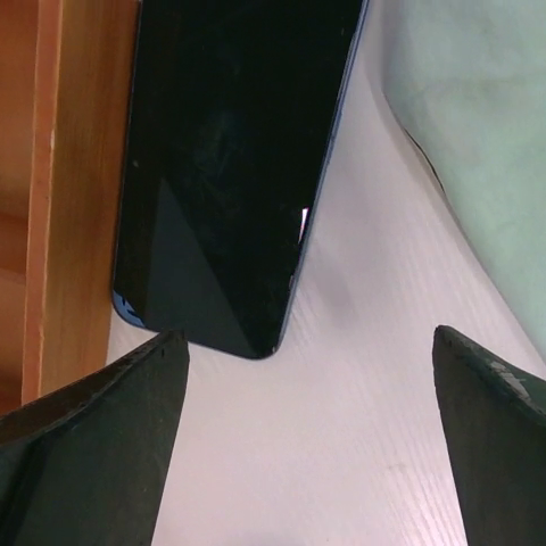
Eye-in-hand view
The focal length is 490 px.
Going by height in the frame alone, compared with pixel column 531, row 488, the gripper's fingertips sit higher.
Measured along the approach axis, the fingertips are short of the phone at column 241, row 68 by 73 mm.
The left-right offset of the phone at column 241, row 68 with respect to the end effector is 21 mm to the left.
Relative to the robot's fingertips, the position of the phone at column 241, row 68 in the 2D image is higher.
